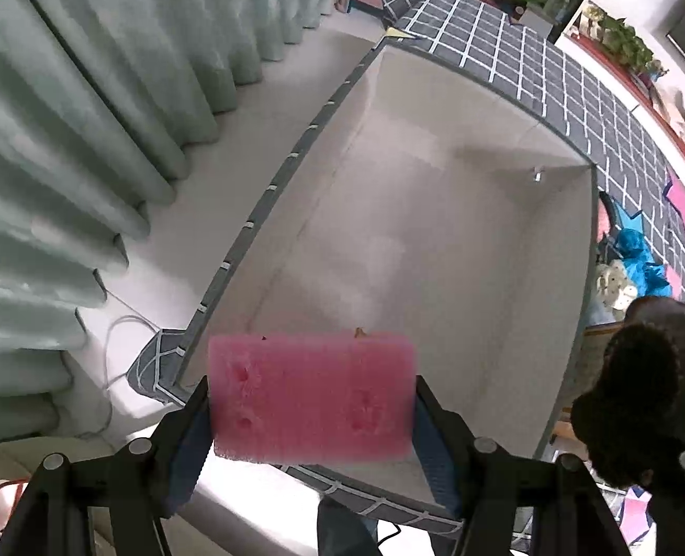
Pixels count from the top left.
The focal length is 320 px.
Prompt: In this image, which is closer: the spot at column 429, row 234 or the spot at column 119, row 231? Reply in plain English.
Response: The closer one is the spot at column 429, row 234.

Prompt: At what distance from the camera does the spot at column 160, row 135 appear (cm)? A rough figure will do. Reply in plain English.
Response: 65 cm, roughly.

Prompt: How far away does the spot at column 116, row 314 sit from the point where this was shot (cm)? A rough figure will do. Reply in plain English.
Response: It's about 74 cm away.

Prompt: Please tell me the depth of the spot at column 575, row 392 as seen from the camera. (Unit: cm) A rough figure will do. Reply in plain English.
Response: The depth is 17 cm.

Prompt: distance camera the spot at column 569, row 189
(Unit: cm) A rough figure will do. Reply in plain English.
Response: About 23 cm from the camera.

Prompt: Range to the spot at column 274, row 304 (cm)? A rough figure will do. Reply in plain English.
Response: Around 24 cm.

